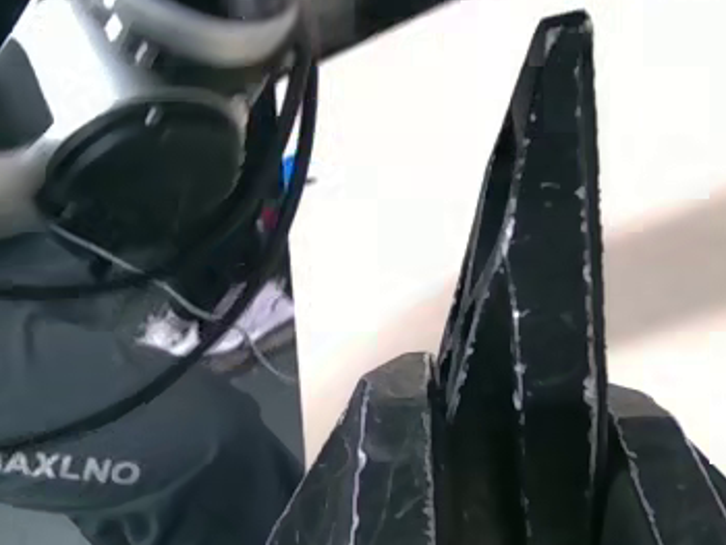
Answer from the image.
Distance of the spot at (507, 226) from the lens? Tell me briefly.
About 7.2 centimetres.
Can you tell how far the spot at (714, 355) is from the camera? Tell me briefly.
28.8 centimetres or so.
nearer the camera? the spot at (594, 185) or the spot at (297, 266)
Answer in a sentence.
I'd say the spot at (594, 185).
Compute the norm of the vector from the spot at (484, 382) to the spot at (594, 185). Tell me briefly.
Approximately 2.1 centimetres.
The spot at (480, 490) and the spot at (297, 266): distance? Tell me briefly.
About 38.4 centimetres.
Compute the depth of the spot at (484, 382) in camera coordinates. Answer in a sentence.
The depth is 7.1 centimetres.
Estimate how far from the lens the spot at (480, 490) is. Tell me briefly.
Approximately 7.2 centimetres.
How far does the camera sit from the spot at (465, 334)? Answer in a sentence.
I'd say 7.6 centimetres.
